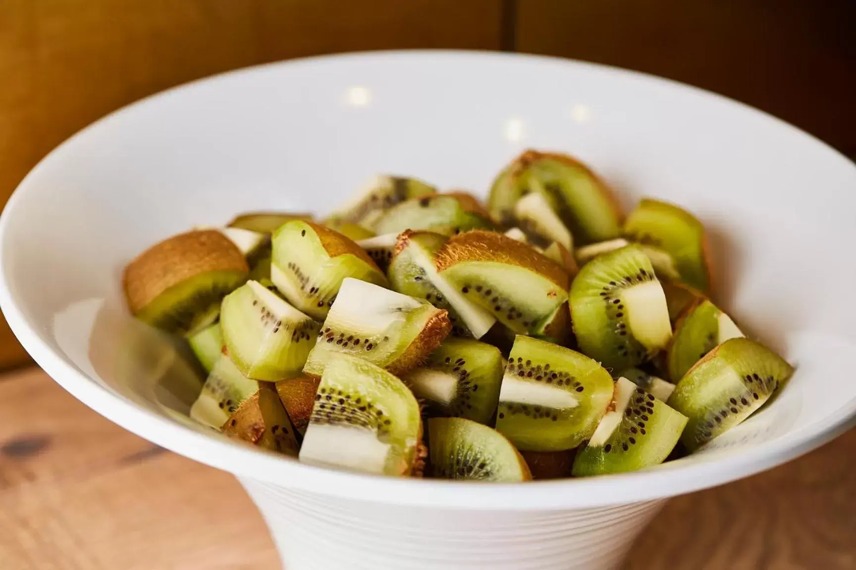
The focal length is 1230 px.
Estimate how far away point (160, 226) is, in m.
0.387
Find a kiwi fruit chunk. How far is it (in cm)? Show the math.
Position in the image: (378, 329)
Endpoints: (318, 334), (450, 324)
Apparent span = √((450 - 318)² + (334 - 324)²) = 132 px
Actual span ≈ 3.4 cm
Distance from the camera = focal length · actual span / apparent span = 1230 · 3.4 / 132 = 31.7 cm
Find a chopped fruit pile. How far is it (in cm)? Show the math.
Position in the image: (461, 330)
Endpoints: (128, 304), (790, 366)
Apparent span = √((790 - 128)² + (366 - 304)²) = 665 px
Actual span ≈ 18.0 cm
Distance from the camera = focal length · actual span / apparent span = 1230 · 18.0 / 665 = 33.3 cm
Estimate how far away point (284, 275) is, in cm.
34.4
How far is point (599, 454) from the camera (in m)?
0.306
